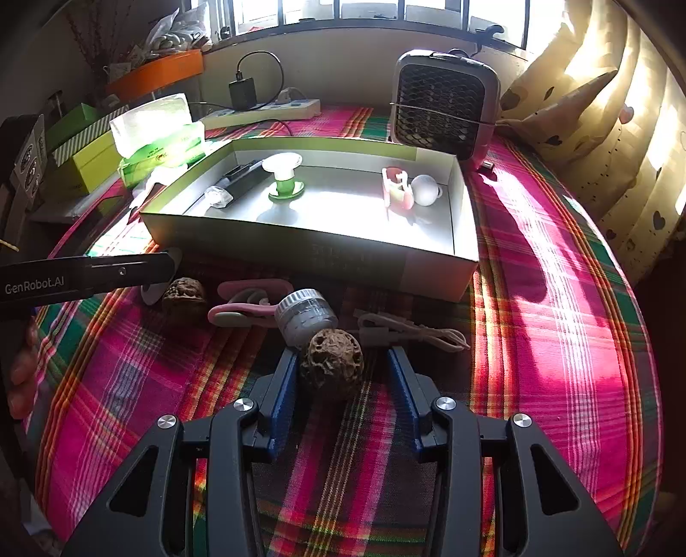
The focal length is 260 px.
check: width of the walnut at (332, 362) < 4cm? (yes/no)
Yes
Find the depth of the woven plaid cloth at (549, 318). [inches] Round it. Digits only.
5
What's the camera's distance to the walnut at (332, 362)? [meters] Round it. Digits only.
0.10
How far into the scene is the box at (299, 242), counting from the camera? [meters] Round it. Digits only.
0.14
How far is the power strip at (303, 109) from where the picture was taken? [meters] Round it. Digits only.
0.38
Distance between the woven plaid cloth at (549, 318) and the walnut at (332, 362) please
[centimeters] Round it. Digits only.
15
